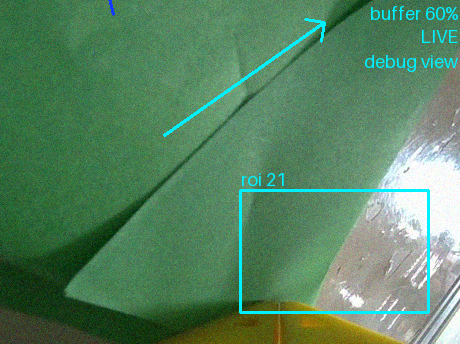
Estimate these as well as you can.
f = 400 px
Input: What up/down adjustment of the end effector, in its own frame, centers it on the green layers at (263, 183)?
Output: In the end effector frame, the vertical misalignment between the approach axis and the green layers at (263, 183) is 4.0 cm up.
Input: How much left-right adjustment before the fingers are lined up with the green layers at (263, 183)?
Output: Seen from the wrist camera, the green layers at (263, 183) is offset from the fingertips by 0.3 cm left.
